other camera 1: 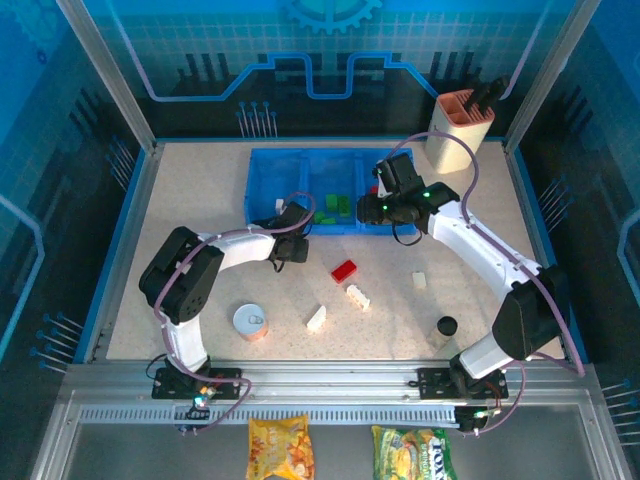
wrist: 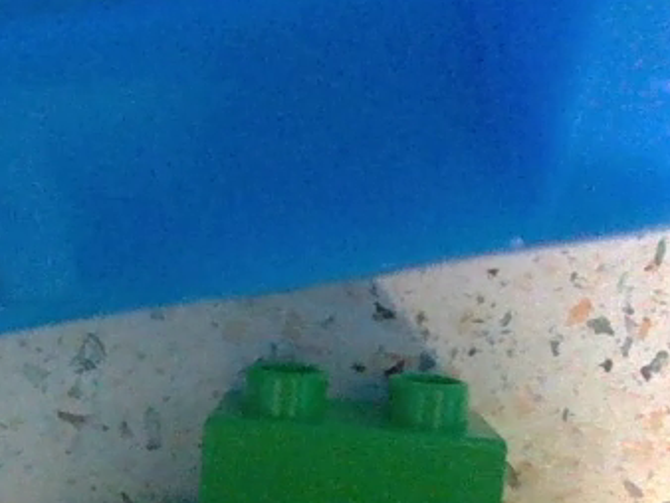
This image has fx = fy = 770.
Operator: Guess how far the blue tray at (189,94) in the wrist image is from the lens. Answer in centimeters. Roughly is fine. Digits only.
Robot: 4
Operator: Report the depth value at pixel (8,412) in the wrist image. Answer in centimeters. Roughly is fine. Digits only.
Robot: 9
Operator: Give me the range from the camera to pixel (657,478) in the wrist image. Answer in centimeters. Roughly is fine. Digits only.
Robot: 9
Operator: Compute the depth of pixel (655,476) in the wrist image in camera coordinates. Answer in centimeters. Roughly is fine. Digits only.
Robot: 9
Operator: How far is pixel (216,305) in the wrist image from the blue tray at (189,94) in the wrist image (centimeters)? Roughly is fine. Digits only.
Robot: 6
